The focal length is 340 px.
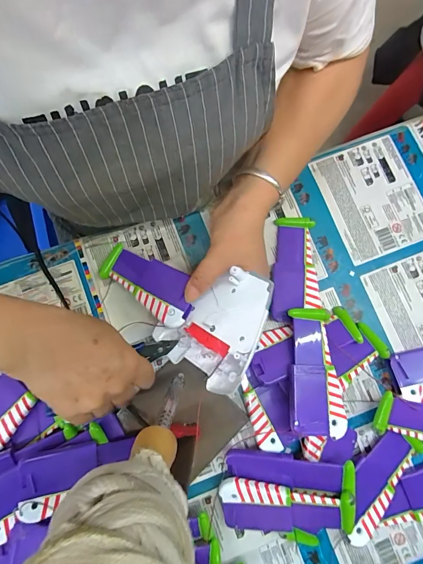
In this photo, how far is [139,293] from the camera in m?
0.35

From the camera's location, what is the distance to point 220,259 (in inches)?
11.92

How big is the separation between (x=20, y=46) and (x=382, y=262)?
1.246 feet

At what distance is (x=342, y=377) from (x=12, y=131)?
34.5 centimetres

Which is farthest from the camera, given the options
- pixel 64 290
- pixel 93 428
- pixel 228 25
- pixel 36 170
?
pixel 64 290

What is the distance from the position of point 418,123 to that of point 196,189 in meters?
0.31

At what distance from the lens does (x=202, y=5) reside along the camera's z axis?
7.85 inches

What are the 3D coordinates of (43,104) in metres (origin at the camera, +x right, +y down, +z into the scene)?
(-0.104, -0.111, 0.212)

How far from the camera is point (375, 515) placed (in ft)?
1.07

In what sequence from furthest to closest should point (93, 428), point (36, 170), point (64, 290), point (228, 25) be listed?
point (64, 290), point (93, 428), point (36, 170), point (228, 25)

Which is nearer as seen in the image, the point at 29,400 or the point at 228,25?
the point at 228,25

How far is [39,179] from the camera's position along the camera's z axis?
0.25m

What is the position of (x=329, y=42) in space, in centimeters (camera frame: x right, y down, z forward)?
(10.1, -20.4, 29.1)

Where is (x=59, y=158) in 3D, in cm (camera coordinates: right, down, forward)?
(-10.7, -8.7, 24.0)

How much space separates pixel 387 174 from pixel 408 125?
73 millimetres

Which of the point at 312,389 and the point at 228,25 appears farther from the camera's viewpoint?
the point at 312,389

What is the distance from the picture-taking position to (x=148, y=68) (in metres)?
0.22

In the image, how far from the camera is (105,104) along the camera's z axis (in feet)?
0.73

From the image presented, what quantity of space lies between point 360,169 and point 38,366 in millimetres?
397

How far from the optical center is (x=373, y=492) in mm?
332

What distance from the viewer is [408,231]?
1.292 ft

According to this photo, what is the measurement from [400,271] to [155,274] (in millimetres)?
276

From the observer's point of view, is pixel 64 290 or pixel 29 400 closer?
pixel 29 400
